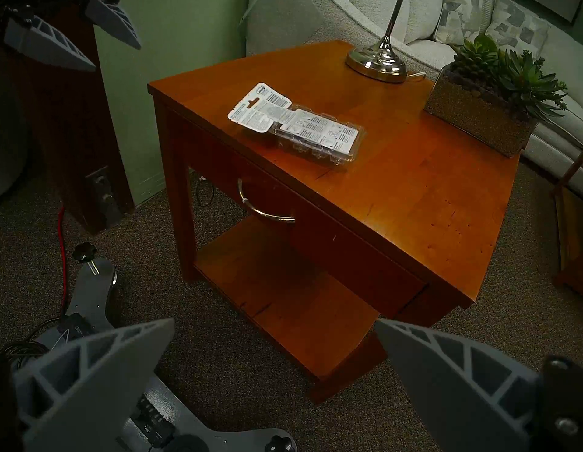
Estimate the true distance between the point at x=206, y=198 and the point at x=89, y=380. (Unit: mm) I get 1114mm.
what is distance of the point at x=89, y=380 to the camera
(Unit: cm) Approximately 6cm.
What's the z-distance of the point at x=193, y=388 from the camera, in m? It's about 0.70m away.
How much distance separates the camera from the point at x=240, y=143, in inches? 16in or so.
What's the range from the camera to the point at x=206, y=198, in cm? 113cm.
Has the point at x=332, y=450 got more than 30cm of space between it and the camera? yep
